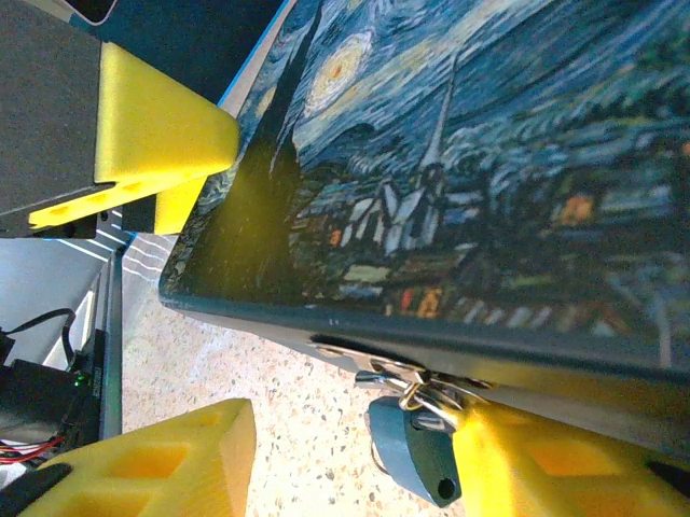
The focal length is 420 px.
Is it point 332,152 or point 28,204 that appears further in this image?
point 28,204

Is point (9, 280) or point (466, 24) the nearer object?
point (466, 24)

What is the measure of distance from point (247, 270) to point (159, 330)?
0.289m

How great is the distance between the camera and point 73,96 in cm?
10.2

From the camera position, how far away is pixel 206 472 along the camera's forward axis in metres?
0.067

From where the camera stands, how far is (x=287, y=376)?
0.613 feet

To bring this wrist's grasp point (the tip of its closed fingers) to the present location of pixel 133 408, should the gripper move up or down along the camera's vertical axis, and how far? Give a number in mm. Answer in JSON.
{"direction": "down", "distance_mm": 71}

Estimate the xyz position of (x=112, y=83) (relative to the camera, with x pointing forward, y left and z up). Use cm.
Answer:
(10.2, 5.7, 4.4)

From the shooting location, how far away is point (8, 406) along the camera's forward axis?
327 millimetres

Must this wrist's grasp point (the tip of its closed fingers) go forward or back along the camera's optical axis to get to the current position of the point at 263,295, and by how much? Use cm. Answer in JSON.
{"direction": "back", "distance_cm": 2.0}

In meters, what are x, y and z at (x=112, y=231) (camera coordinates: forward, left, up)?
(0.635, 0.355, 0.048)

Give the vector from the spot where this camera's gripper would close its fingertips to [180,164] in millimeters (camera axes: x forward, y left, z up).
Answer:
(21, 46, 61)

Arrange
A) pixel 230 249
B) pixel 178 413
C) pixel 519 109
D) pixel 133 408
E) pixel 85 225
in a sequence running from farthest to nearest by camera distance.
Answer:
pixel 133 408 → pixel 178 413 → pixel 85 225 → pixel 230 249 → pixel 519 109

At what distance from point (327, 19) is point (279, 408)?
147mm

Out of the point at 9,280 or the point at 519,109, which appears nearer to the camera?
the point at 519,109

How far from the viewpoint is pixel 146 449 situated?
72mm

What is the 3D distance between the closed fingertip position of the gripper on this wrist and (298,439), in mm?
80

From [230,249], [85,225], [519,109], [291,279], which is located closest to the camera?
[519,109]

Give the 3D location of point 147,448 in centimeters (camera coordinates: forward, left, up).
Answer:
(7.2, 3.4, -3.2)

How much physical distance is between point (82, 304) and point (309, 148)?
0.669m

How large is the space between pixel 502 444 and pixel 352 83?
7.4cm

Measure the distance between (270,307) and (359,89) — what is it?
46 mm

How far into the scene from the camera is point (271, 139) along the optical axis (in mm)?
108

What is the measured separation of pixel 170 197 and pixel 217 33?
52.0 cm

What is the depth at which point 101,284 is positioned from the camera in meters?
0.595

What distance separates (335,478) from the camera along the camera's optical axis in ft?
0.464

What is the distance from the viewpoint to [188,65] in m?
0.599
